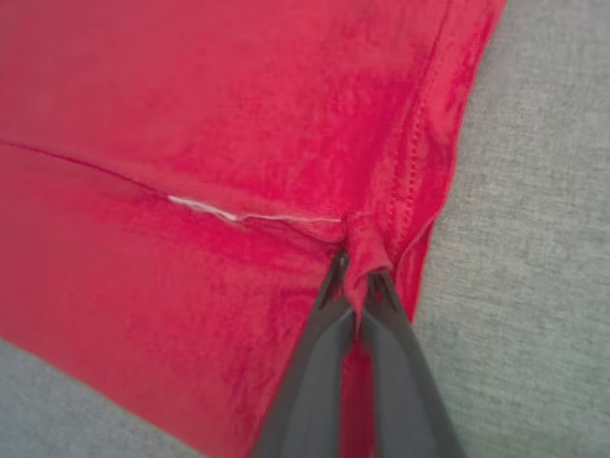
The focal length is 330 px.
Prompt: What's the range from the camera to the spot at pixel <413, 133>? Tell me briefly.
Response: Around 10.0 cm.

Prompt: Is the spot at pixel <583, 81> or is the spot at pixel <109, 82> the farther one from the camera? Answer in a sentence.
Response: The spot at pixel <109, 82>, it's more distant.

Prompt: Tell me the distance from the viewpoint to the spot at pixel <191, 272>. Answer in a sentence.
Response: It's 11.9 cm away.

